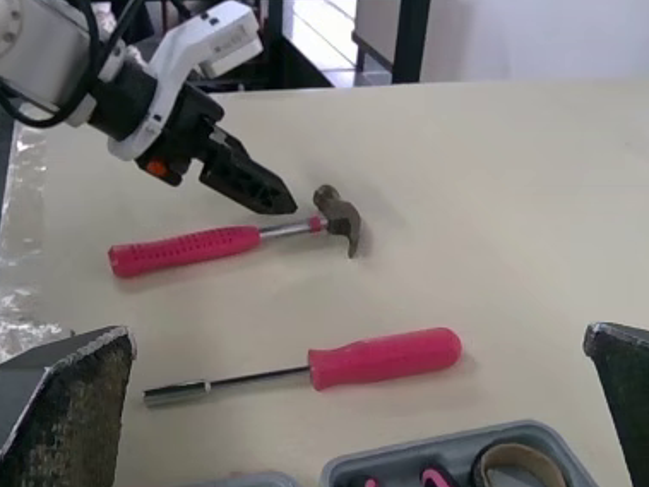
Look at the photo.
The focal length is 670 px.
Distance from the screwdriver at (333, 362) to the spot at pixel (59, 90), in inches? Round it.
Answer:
approximately 8 in
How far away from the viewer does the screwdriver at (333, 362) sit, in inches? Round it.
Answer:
approximately 13 in
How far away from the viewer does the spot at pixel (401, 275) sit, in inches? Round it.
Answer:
approximately 18 in
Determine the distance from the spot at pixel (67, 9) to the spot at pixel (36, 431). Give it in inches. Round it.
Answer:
approximately 14 in
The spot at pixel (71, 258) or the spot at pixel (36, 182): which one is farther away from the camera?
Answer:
the spot at pixel (36, 182)
